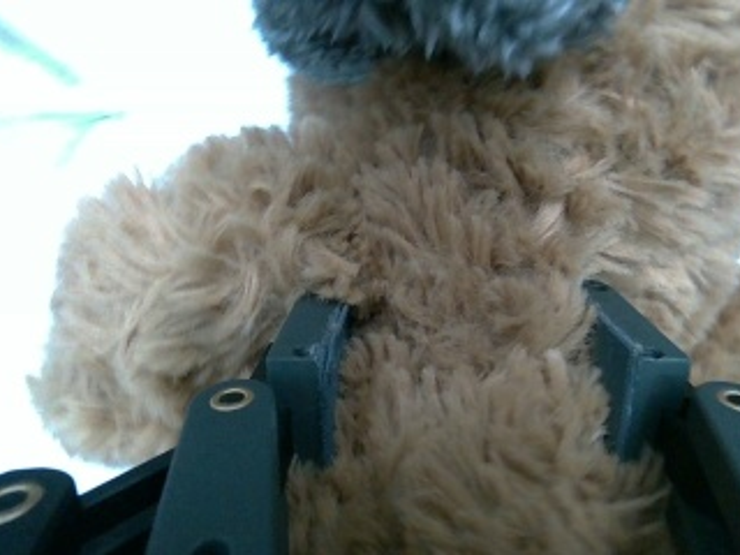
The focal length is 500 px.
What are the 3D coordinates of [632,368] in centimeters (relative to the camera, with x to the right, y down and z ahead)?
(3.9, 1.4, 7.2)

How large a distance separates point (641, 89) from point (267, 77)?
0.19 m

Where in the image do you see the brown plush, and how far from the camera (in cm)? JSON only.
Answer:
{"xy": [463, 232], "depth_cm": 9.3}

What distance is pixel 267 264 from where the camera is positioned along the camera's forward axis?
97mm

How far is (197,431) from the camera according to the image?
6.6 cm

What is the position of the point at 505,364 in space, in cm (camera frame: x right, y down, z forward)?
(2.3, 1.5, 8.5)

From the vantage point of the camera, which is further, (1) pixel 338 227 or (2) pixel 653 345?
(1) pixel 338 227

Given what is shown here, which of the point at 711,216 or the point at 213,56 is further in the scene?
the point at 213,56

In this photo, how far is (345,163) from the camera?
10.5 centimetres

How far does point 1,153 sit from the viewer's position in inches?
10.23

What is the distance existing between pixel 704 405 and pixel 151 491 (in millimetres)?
76

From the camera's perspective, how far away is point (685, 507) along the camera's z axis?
67mm

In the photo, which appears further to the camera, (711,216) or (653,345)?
(711,216)

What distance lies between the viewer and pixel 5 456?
0.679ft

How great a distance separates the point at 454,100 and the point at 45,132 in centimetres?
24.0

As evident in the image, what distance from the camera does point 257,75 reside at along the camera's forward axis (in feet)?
0.81

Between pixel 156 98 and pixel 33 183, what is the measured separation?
0.07 m

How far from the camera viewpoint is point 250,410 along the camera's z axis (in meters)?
0.07
